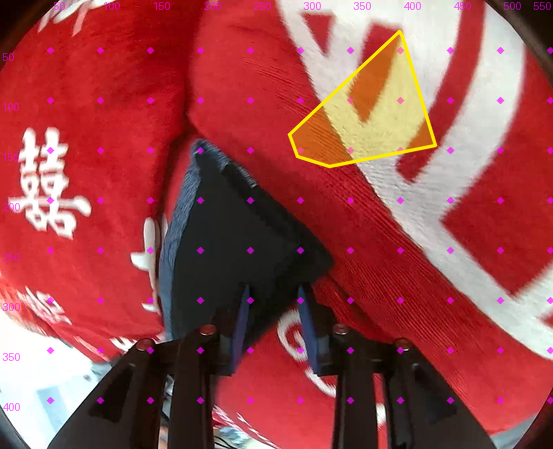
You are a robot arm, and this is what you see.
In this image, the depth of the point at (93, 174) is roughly 18.7 centimeters.
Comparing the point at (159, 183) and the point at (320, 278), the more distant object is the point at (159, 183).
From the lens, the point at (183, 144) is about 21.2 centimeters away.
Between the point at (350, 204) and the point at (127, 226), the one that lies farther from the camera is the point at (127, 226).
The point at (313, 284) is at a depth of 10.1 centimeters.
